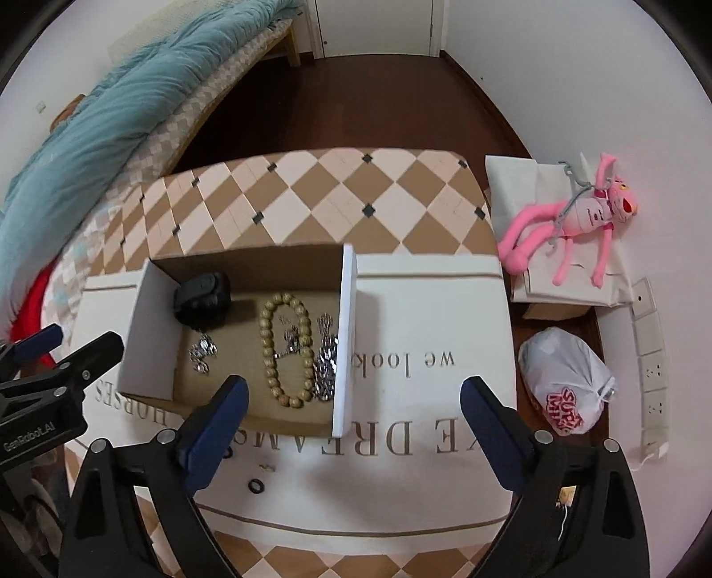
the surface at x=561, y=284 distance to camera: 47.4 cm.
the surface at x=486, y=431 depth (from camera): 8.0 cm.
Euclidean distance the surface at x=190, y=188 to the surface at x=387, y=491: 42.3 cm.
the surface at x=190, y=188 depth estimate: 31.2 cm.
Euclidean distance the surface at x=486, y=431 to the surface at x=561, y=284: 57.4 cm.
real distance the surface at x=169, y=317 to the surface at x=459, y=499: 29.8 cm.
the surface at x=169, y=317 depth beyond the surface at x=459, y=499: 4.7 cm.
